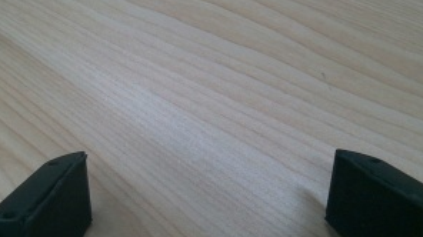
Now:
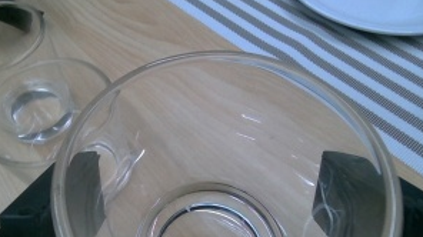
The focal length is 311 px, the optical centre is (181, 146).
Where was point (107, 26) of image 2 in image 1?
out of view
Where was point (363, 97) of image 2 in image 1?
out of view
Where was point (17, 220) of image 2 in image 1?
on the gripper
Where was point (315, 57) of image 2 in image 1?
out of view
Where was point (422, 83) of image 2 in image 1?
out of view
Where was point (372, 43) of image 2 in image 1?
out of view
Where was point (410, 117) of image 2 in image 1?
out of view
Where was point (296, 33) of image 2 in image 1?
out of view
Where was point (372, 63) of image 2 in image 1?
out of view
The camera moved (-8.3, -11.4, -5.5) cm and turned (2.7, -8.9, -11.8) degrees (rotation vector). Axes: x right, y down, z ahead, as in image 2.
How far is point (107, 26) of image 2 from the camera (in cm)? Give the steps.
Same point in image 1: out of view, so can't triangulate
Depth by eye ≈ 33.1 cm
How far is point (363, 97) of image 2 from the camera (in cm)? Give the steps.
Same point in image 1: out of view, so can't triangulate
Depth by eye ≈ 26.8 cm
